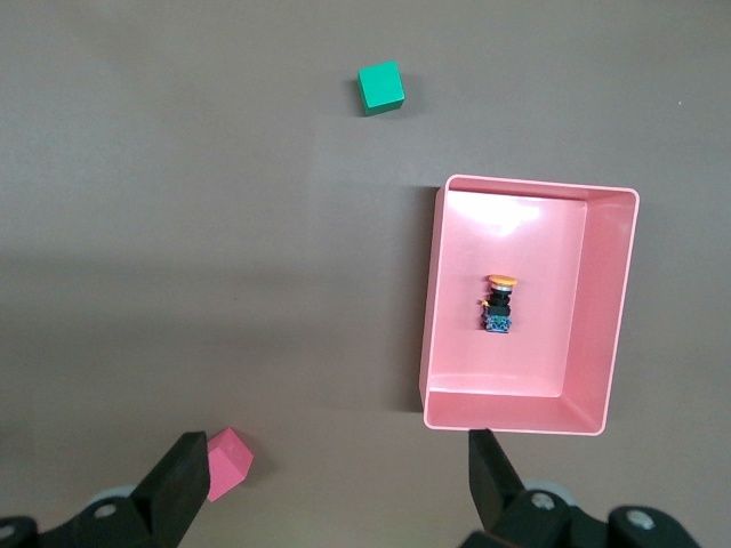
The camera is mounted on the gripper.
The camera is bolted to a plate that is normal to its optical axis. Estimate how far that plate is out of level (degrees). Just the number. 8
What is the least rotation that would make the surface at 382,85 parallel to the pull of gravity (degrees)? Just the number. 87
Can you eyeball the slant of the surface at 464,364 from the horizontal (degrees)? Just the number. 0
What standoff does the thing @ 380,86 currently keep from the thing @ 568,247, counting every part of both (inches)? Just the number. 5
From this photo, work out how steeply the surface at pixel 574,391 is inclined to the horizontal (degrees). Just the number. 80
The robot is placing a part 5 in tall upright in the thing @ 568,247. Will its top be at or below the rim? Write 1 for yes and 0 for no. 0
